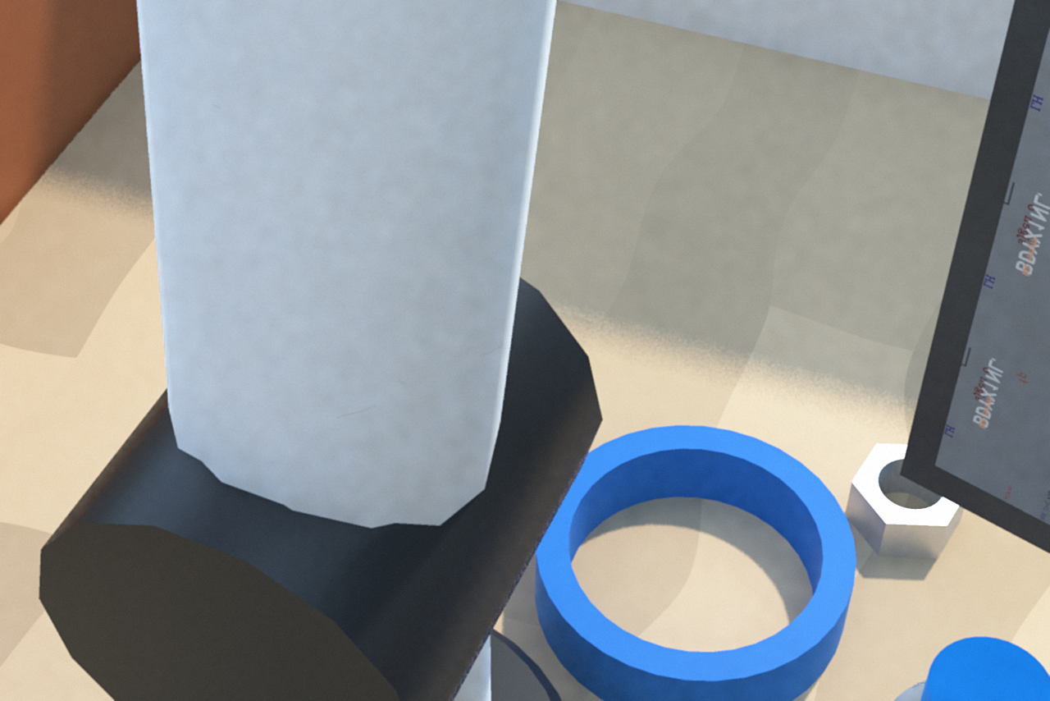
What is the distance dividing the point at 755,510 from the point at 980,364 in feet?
0.473

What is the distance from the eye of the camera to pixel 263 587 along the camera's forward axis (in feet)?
1.143

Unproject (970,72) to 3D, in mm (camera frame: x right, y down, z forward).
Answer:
(176, -110, 733)

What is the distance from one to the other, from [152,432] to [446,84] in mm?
129

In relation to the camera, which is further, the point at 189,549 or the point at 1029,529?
the point at 1029,529

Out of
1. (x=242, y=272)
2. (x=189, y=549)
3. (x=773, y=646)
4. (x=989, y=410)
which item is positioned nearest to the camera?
(x=242, y=272)

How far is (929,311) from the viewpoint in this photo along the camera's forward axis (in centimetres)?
65.6

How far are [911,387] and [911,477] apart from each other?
13.4 centimetres

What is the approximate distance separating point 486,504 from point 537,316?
4.7 centimetres

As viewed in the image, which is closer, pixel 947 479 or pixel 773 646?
pixel 947 479

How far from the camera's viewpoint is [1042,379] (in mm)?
450

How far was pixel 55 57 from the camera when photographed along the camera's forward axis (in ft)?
2.271

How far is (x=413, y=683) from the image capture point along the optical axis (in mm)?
360

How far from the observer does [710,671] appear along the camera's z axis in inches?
20.61

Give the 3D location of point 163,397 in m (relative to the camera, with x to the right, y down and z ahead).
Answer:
(-0.078, 0.010, 0.399)

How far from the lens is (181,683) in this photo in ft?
1.279

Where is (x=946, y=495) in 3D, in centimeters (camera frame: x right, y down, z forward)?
(11.3, 3.9, 49.7)

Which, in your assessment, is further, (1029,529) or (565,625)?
(565,625)

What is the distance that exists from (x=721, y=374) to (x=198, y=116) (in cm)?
36.8

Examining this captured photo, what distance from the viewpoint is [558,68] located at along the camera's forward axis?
29.52 inches

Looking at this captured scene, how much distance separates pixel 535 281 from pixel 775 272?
87mm

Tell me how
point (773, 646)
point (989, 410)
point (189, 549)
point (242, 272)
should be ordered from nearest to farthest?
1. point (242, 272)
2. point (189, 549)
3. point (989, 410)
4. point (773, 646)

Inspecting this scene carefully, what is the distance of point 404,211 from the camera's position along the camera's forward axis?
0.974ft
